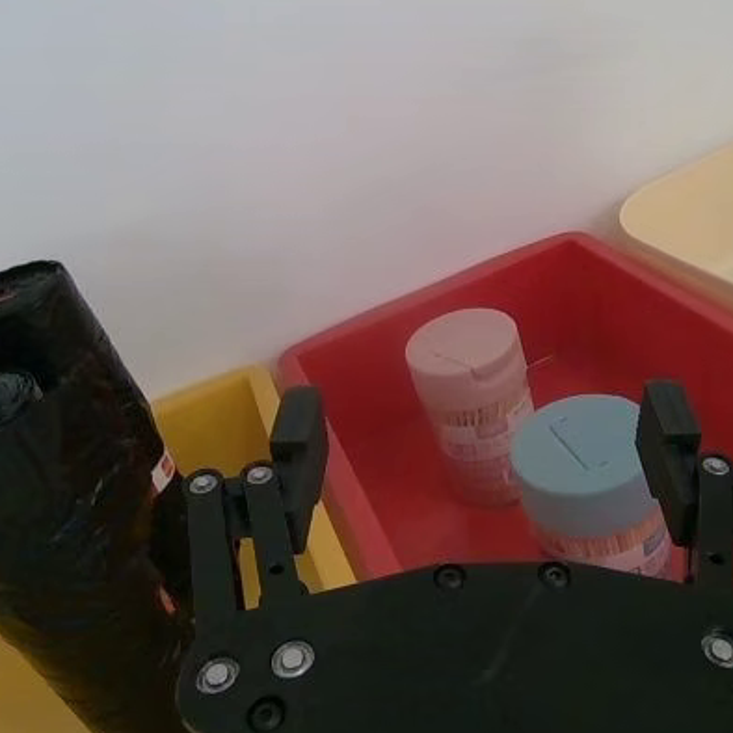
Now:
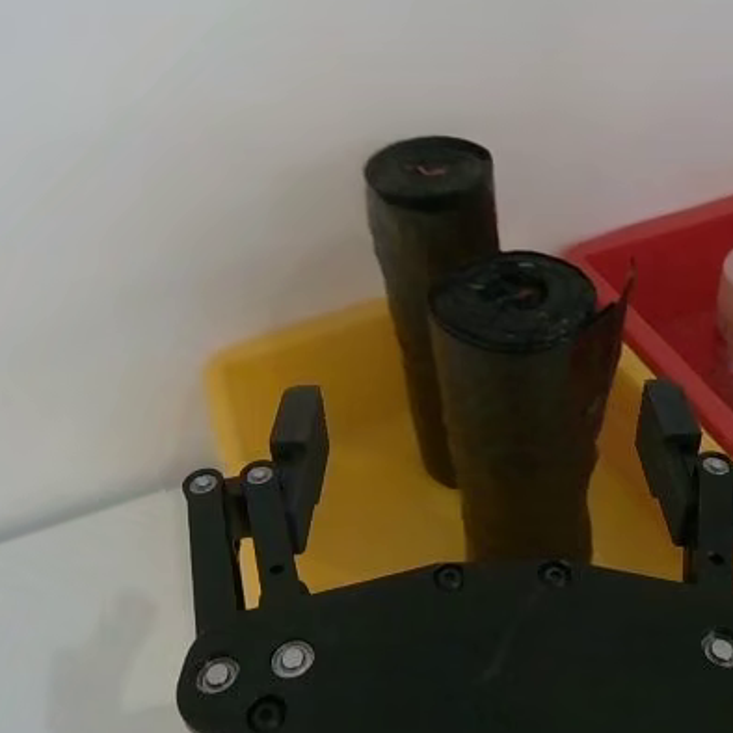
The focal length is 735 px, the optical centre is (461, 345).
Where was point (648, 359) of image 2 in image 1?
hidden
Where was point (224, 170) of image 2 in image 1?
out of view
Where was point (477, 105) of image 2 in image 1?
[104, 224]
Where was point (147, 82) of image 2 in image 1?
out of view
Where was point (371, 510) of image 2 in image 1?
hidden
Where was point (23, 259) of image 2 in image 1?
out of view
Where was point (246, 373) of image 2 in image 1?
out of view
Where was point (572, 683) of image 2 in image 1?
on the gripper
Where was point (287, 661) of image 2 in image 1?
on the gripper
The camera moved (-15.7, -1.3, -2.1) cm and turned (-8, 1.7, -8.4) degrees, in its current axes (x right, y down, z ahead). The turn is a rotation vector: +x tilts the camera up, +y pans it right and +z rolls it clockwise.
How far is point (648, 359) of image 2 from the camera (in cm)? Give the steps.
Match in image 1: hidden, so can't triangulate
Depth ≈ 32.9 cm
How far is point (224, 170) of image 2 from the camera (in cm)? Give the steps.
Match in image 1: out of view, so can't triangulate
Depth ≈ 28.5 cm
